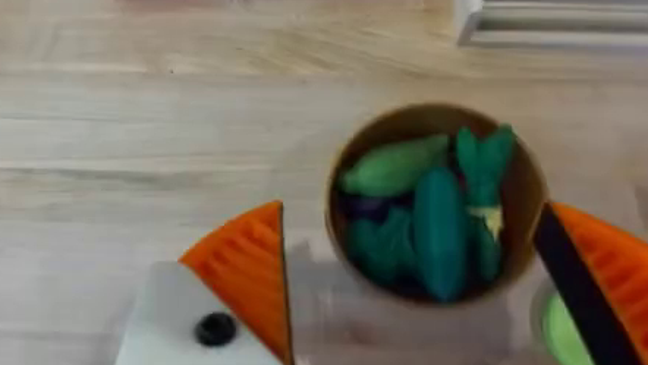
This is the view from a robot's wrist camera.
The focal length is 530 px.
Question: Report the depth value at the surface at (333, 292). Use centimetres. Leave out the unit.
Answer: 42.4

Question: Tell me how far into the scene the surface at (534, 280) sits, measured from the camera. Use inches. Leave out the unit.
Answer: 16.9

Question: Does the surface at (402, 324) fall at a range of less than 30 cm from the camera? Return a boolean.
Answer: False

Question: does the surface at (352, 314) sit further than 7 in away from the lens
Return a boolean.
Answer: True

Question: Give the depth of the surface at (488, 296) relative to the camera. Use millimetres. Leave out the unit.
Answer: 332

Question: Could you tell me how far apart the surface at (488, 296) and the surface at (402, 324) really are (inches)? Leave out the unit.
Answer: 4.1

